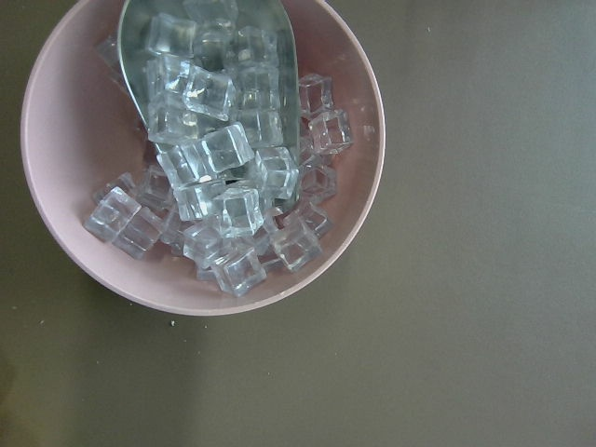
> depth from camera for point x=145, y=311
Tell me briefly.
Point x=145, y=311 sits about 33.5 cm away.
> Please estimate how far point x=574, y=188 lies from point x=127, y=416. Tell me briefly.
The distance is about 40.0 cm.
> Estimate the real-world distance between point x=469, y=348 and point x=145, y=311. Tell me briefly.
approx 25.9 cm
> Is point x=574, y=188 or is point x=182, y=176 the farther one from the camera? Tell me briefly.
Point x=574, y=188, by depth.
